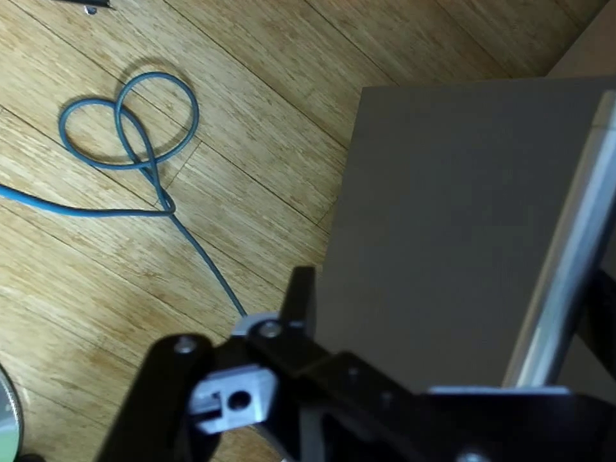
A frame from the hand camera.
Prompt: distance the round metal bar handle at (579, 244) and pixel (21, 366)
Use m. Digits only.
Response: 0.984

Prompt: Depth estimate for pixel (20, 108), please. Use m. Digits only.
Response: 0.761

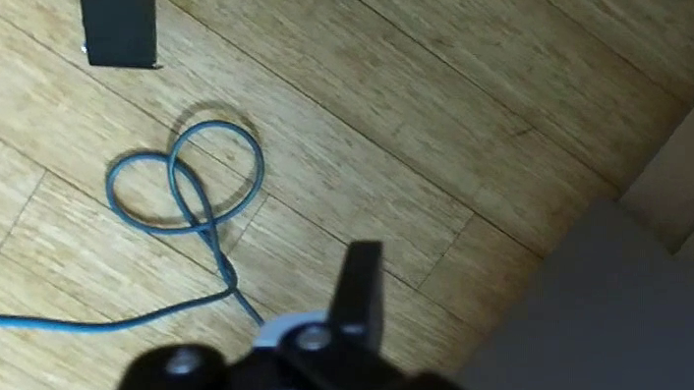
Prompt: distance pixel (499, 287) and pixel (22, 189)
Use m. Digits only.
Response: 0.650

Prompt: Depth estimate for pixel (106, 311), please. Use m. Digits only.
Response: 1.048

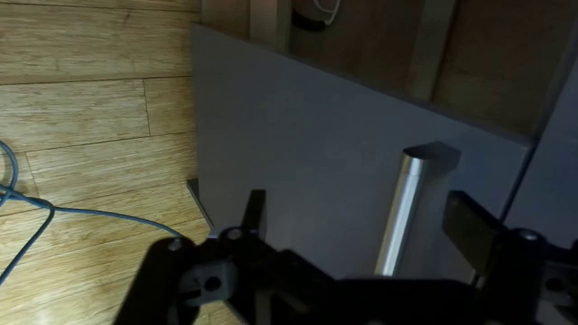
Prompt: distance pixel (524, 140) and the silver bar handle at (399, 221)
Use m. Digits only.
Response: 0.078

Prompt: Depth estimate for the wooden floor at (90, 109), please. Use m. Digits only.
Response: 0.704

